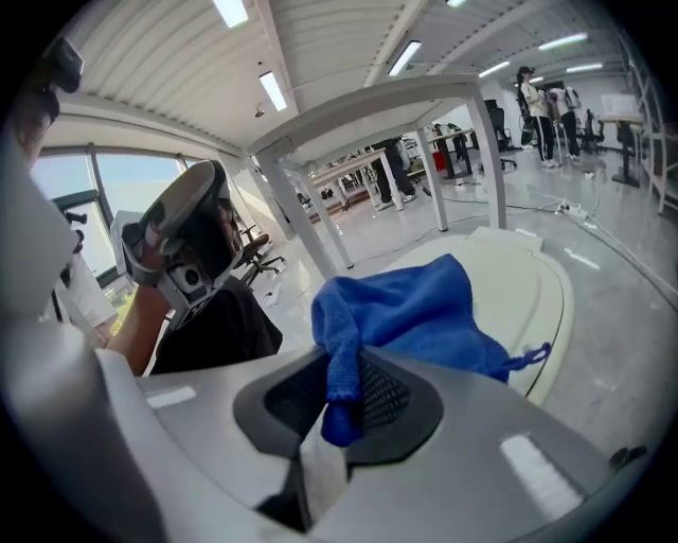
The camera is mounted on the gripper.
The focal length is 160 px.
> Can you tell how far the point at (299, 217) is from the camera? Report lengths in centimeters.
49.0cm from the camera.
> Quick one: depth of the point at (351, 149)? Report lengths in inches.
About 30.9in.
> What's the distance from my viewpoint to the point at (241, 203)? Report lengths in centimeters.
297.3cm or so.
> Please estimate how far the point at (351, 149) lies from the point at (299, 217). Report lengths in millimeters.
Approximately 620mm.
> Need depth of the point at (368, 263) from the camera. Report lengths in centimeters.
Looks like 108.6cm.
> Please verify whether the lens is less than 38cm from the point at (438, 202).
No
